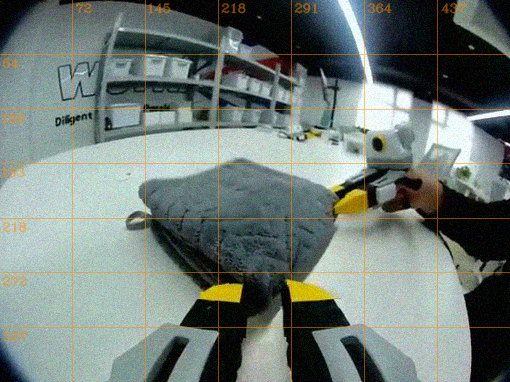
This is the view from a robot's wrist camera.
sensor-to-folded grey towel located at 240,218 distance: 14 cm
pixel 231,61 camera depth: 258 cm
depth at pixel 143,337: 8 cm
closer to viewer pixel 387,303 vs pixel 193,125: pixel 387,303
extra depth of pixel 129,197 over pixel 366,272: 9 cm
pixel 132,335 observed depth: 8 cm
